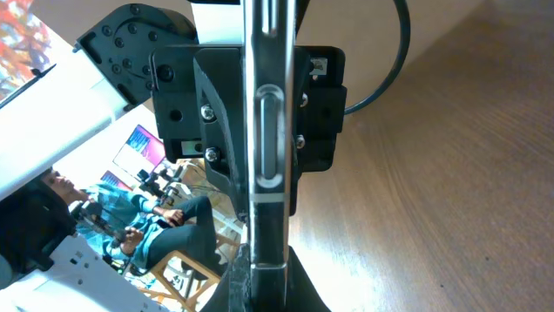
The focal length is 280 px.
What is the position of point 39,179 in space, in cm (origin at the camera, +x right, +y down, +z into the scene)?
(-25.6, 2.5, 29.9)

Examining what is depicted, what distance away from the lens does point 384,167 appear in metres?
0.530

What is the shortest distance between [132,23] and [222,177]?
5.42 inches

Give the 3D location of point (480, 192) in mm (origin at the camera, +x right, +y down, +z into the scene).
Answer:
(262, 47, 363)

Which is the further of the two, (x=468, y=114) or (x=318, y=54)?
(x=468, y=114)

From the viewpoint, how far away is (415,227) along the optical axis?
40.0 cm

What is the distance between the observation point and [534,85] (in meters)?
0.406

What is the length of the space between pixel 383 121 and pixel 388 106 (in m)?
0.047

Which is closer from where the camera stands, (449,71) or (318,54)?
(318,54)

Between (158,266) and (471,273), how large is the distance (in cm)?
123.7

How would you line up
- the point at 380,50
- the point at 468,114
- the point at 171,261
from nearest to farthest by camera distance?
the point at 468,114, the point at 380,50, the point at 171,261

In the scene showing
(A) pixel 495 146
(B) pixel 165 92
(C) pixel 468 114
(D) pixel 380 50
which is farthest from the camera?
(D) pixel 380 50

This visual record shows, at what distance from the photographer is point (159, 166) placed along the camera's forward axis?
1.450 m

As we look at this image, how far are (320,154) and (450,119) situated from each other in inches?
16.59

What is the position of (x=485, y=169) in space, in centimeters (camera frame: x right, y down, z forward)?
(28.0, 1.8, 37.9)

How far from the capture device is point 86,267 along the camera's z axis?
316 millimetres

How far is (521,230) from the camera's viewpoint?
304 millimetres

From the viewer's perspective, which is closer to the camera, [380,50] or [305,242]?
[305,242]

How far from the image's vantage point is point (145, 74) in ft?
0.659

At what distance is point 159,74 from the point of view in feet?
0.466

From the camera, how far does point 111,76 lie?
0.203 meters

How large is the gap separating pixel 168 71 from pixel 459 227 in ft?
1.243

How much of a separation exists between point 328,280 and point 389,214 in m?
0.142
